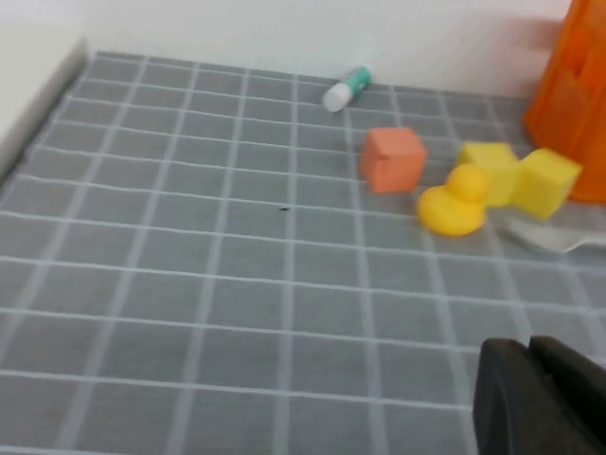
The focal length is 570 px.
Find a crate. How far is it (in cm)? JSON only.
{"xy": [564, 120], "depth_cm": 48.0}
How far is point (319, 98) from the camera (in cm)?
55.9
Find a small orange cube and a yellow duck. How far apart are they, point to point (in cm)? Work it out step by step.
Small orange cube: pixel (394, 155), depth ≈ 42.7 cm
Yellow duck: pixel (451, 209), depth ≈ 40.8 cm
Gap across the image ≈ 5.5 cm
Depth gap = 42.7 - 40.8 = 1.9 cm
Total distance = √(gap across the image² + depth gap²) = √(5.5² + 1.9²) = 5.8 cm
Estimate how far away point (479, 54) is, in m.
0.575
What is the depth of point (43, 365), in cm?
29.9
